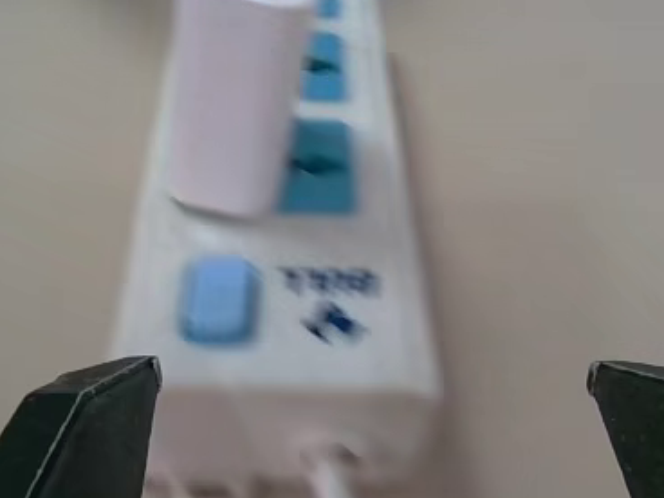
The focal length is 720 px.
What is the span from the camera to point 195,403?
124 mm

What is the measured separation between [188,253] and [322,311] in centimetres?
3.0

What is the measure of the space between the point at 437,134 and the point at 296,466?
0.412 ft

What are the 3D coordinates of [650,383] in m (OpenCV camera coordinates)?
(0.039, 0.017, 0.087)

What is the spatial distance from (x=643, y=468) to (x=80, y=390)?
0.070 m

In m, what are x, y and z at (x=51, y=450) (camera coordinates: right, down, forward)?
(-0.026, 0.019, 0.065)

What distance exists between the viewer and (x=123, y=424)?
8.4 cm

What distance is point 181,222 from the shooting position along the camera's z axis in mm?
149

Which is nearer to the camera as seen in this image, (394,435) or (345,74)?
(394,435)

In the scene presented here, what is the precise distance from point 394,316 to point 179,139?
0.176ft

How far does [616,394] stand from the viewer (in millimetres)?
97

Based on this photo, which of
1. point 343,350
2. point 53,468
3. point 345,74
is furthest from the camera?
point 345,74

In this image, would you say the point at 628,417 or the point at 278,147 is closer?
the point at 628,417

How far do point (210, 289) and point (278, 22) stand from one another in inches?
1.93

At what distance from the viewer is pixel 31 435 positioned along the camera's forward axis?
0.221 feet

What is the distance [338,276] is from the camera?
0.470ft

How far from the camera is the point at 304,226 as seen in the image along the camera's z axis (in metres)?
0.152

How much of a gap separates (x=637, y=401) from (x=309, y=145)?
10.3 centimetres

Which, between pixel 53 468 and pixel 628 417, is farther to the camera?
pixel 628 417

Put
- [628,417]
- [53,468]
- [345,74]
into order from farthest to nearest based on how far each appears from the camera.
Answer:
[345,74] → [628,417] → [53,468]

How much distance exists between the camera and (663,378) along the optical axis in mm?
85

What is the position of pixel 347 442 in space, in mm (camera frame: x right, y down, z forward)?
(3, 37, 133)

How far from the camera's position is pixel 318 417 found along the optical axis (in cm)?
12.9
